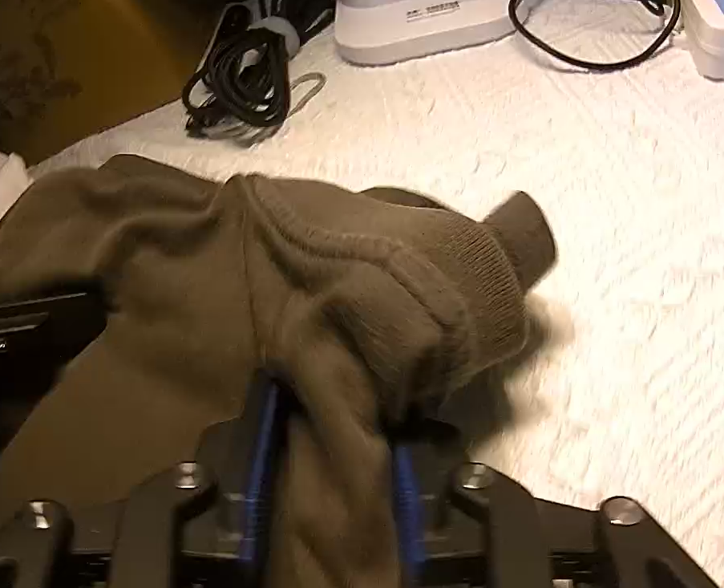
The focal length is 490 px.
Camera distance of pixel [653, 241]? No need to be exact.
129 millimeters.

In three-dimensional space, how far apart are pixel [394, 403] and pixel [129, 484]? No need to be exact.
81 millimeters.

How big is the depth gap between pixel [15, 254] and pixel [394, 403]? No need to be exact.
51 millimeters.

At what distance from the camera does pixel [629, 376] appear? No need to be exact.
112 millimeters.

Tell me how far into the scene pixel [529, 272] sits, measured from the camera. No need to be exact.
108 millimeters.

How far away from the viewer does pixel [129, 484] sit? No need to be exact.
119 millimeters.

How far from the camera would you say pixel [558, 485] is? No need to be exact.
104 millimeters.

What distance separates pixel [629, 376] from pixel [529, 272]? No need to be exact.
40 millimeters.

